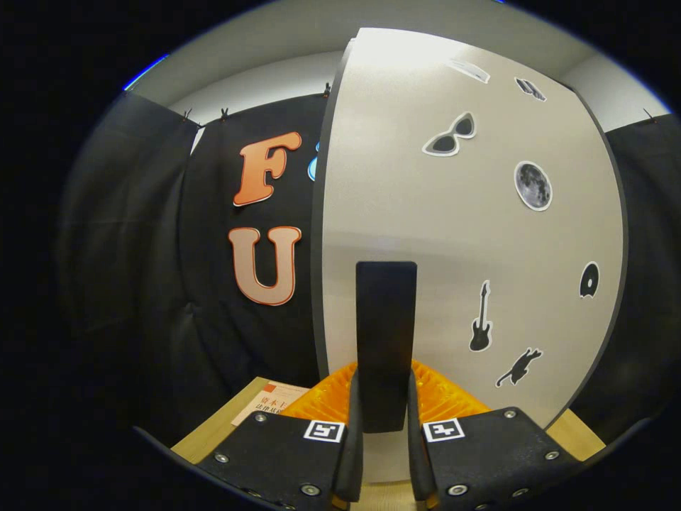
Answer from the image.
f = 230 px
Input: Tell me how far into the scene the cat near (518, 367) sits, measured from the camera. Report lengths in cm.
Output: It's roughly 13.7 centimeters from the lens.
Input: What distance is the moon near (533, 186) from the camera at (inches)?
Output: The moon near (533, 186) sits about 5.2 inches away.
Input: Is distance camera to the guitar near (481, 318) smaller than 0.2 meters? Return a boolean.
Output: True
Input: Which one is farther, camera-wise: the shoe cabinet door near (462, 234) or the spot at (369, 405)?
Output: The shoe cabinet door near (462, 234), by depth.
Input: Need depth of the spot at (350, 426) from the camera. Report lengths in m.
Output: I'd say 0.067 meters.
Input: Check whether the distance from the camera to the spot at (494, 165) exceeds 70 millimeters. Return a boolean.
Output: True
